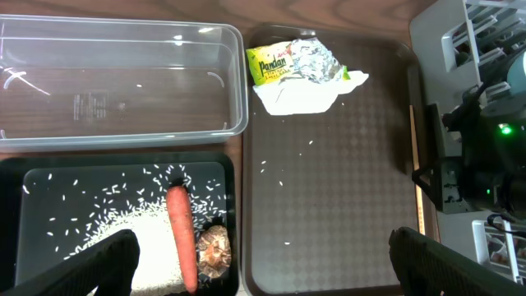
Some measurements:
gripper lateral delta to the black tray near (16, 178):
left by 0.300 meters
left or right from the gripper to the carrot near (182, 234):
left
jaw tips to the black tray near (16, 178) forward along the approach axis:
0.200 meters
